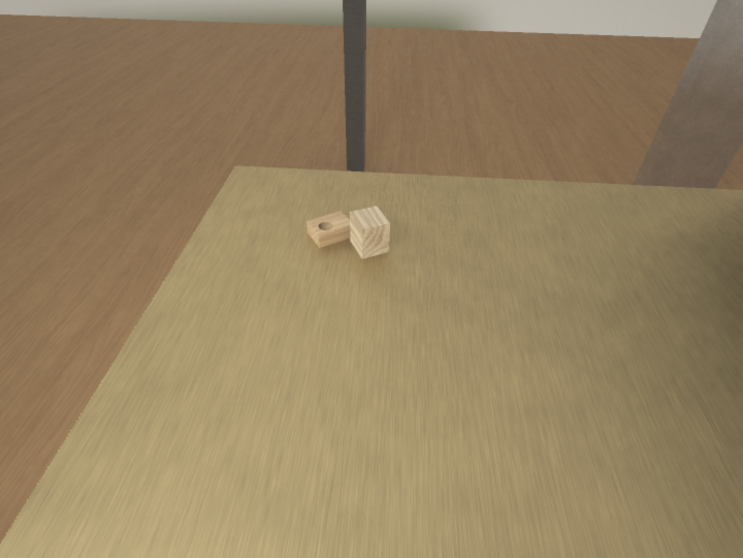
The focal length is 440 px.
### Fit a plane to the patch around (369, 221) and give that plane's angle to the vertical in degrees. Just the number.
88

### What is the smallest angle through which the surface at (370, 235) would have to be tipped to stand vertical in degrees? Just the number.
0

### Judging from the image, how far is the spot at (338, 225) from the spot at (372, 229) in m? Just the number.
0.07

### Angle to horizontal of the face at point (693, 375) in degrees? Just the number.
0

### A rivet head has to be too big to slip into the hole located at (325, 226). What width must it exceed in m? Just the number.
0.02

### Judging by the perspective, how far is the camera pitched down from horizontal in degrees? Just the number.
42

